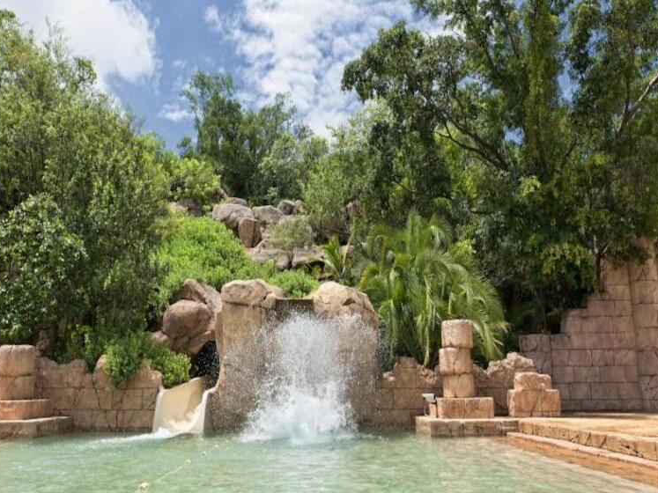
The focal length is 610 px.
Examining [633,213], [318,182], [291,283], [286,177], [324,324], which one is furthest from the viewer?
[286,177]

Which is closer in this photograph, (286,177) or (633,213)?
(633,213)

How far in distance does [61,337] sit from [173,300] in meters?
2.95

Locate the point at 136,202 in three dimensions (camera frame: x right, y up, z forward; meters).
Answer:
(-4.52, 1.03, 14.31)

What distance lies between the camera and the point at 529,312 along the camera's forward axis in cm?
1568

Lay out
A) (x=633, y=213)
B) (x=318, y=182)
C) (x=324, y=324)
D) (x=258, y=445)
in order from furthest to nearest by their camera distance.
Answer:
(x=318, y=182), (x=633, y=213), (x=324, y=324), (x=258, y=445)

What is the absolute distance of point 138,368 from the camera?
11867 millimetres

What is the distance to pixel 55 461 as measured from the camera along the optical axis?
25.8 feet

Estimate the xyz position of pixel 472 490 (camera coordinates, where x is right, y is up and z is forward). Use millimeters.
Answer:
(1344, -2288, 5712)

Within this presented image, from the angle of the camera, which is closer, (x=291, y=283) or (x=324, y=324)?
(x=324, y=324)

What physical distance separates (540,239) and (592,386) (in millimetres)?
3519

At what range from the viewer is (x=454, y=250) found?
14.5m

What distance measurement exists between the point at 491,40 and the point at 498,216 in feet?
15.5

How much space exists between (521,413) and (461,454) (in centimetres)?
349

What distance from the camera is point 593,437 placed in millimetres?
7992

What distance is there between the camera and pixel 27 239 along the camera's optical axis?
1324 cm

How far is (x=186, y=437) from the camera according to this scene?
10617mm

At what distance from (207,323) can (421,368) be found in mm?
5346

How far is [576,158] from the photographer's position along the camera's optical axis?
1482 centimetres

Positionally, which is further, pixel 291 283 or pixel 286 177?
pixel 286 177

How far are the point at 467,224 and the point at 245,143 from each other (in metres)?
26.6

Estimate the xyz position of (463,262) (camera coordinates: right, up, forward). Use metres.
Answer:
(3.19, -0.39, 14.45)

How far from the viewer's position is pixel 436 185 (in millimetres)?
17646
